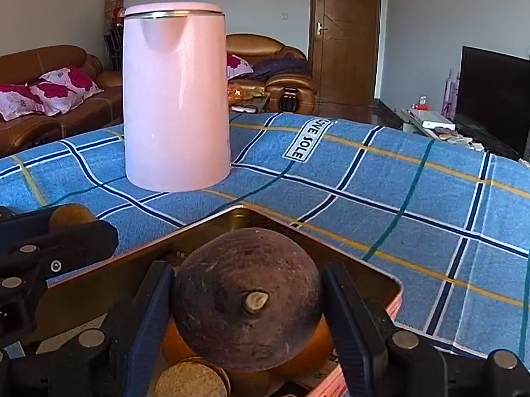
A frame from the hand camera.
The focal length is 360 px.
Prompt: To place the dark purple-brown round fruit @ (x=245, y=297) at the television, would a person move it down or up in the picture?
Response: up

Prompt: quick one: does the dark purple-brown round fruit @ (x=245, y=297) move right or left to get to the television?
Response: right

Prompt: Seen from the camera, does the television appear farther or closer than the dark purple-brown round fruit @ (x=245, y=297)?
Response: farther

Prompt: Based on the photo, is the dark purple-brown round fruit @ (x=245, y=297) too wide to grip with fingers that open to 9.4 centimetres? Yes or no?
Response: no

